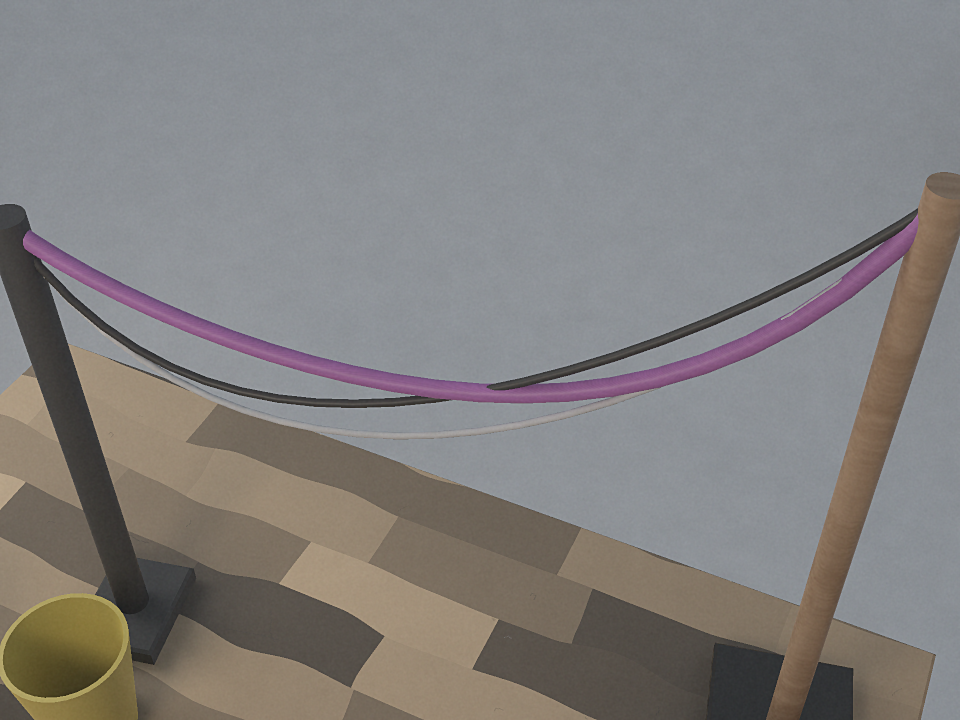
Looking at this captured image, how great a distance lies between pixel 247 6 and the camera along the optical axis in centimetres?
303.5

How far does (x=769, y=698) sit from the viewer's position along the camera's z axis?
0.759m

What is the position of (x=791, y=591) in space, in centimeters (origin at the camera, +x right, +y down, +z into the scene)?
(44.5, 33.1, 175.1)

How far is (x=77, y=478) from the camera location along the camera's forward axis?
71.5 cm

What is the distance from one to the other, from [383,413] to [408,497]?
1.120m

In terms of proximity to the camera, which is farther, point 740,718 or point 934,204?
point 740,718

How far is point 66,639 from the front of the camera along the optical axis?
750 mm

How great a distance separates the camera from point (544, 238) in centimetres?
235.1

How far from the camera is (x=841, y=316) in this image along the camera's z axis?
2.182 metres

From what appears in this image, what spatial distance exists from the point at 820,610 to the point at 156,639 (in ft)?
1.375

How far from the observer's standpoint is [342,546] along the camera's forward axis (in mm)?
866

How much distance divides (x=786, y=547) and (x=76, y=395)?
1344 mm

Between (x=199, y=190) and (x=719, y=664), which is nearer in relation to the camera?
(x=719, y=664)

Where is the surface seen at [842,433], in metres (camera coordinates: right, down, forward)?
(0.585, 0.119, 1.975)

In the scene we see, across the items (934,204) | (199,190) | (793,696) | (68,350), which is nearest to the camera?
(934,204)

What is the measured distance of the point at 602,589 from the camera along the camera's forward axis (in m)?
0.838

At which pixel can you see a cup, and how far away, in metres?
(71,660), 0.760 metres

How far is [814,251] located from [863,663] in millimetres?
1622
